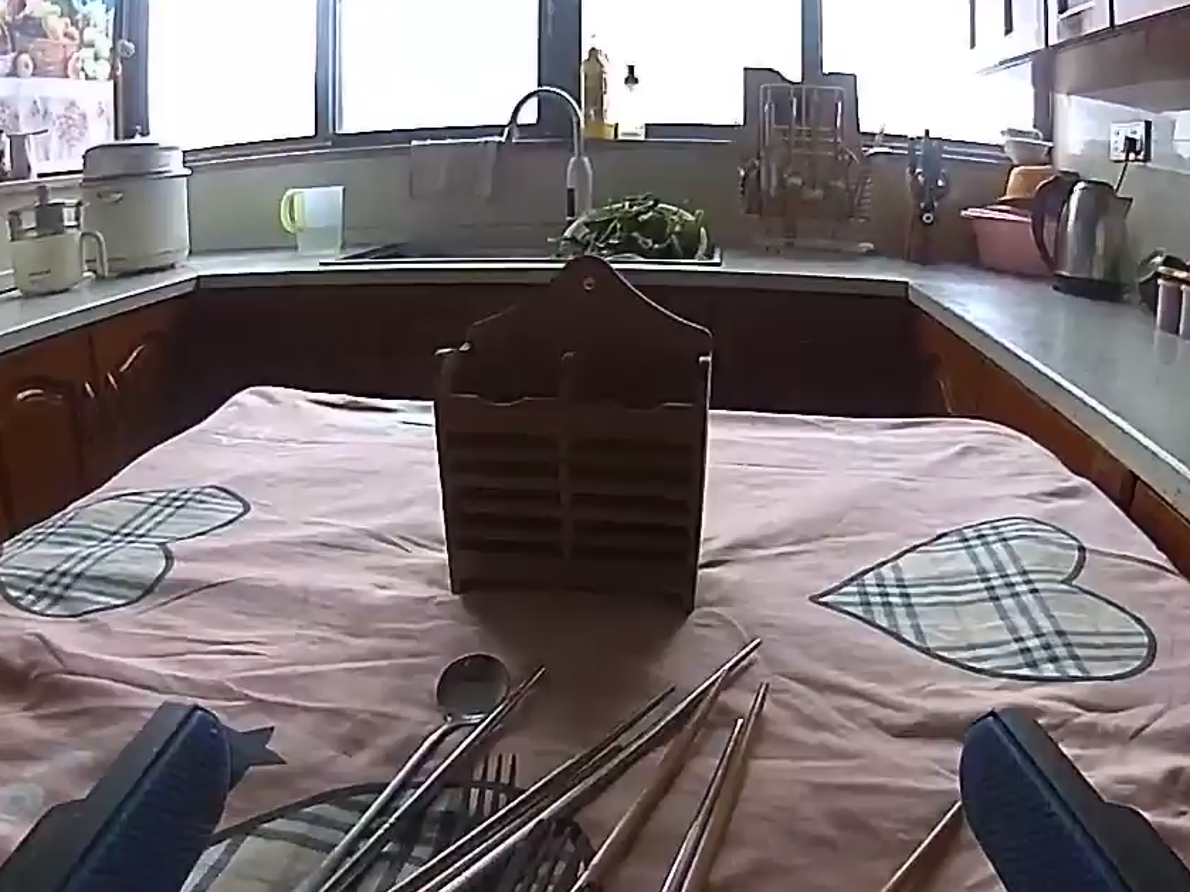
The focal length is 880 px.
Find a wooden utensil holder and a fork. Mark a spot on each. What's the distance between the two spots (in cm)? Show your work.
Wooden utensil holder: pixel (576, 394), depth ~ 45.7 cm
Fork: pixel (545, 868), depth ~ 28.7 cm
Difference across the image ~ 17.9 cm
Depth difference = 45.7 - 28.7 = 17.0 cm
Distance = sqrt(difference across the image**2 + depth difference**2) = sqrt(17.9**2 + 17.0**2) = 24.7 cm
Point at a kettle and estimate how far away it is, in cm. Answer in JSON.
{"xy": [1072, 214], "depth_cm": 143.8}
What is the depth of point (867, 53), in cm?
204.5
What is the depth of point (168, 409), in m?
1.620
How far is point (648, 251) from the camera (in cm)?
172.3
